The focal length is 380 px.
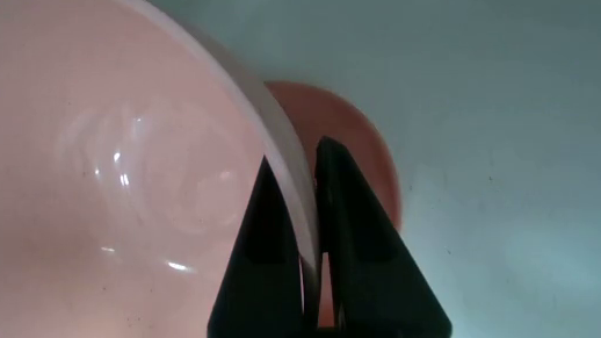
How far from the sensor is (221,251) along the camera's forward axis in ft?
0.510

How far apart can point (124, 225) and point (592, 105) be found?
0.200 m

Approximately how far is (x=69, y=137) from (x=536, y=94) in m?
0.195

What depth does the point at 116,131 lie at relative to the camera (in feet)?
0.487

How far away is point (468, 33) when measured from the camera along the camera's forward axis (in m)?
0.190

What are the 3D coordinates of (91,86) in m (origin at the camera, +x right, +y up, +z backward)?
(-0.079, 0.031, -0.137)

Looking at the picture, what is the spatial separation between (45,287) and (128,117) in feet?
0.250

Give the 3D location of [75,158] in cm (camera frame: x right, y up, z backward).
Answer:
(-9.2, 0.4, -14.9)

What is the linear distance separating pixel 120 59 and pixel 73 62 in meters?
0.016

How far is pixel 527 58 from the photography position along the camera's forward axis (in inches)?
6.80

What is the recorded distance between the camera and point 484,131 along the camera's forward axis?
6.55 inches

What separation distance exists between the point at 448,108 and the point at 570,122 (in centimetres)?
4.6

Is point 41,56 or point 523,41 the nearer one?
point 41,56

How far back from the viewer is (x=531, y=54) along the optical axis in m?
0.173

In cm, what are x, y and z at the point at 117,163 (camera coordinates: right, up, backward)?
(-7.6, 0.2, -15.3)

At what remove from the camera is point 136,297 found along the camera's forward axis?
0.515ft

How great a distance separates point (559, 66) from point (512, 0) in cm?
4.7

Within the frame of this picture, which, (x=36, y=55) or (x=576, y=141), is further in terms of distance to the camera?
(x=576, y=141)

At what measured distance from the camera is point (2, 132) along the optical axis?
0.435 ft

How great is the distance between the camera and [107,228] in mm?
159
